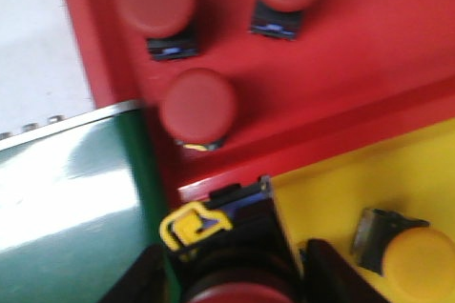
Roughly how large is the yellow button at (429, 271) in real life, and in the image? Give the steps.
Physical span ≈ 3.7 cm
Edge pixels: (395, 237), (450, 292)
Apparent span = √((450 − 395)² + (292 − 237)²) = 78 px
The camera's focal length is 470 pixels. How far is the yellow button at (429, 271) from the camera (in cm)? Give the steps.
Distance = focal length × physical span / apparent span = 470 × 3.7 / 78 = 22.3 cm
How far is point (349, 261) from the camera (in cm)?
30.9
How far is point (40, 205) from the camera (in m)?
0.240
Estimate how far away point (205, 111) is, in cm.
23.2
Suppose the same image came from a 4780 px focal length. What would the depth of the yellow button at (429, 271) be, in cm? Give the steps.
Distance = focal length × physical span / apparent span = 4780 × 3.7 / 78 = 226.7 cm
